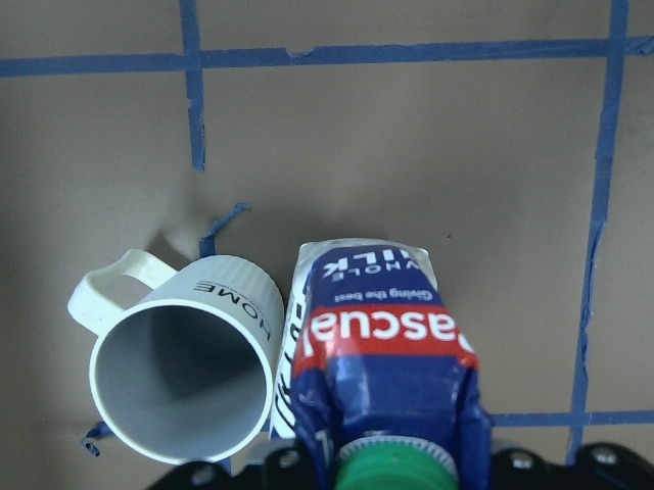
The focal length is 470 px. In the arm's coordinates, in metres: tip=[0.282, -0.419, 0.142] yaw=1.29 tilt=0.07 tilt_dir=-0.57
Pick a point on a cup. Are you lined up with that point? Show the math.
Cup: at (182, 366)
Going straight down, the gripper lands at: (353, 300)
Error right in the picture ≈ -0.103 m
Error up in the picture ≈ -0.032 m
Picture right, in the arm's axes = (cos(yaw), sin(yaw)) = (cos(1.29), sin(1.29)) = (0.277, 0.961)
Picture up, in the arm's axes = (-sin(yaw), cos(yaw)) = (-0.961, 0.277)
Move = error right * picture right + error up * picture up = -0.103 * (0.277, 0.961) + (-0.032) * (-0.961, 0.277) = (0.002, -0.108) m
New position = tip + move = (0.282, -0.419) + (0.002, -0.108) = (0.284, -0.527) m
Length of the move = sqrt(0.002^2 + (-0.108)^2) = 0.108 m
Lined up (within 0.02 m)? 0.108 >= 0.02, so no
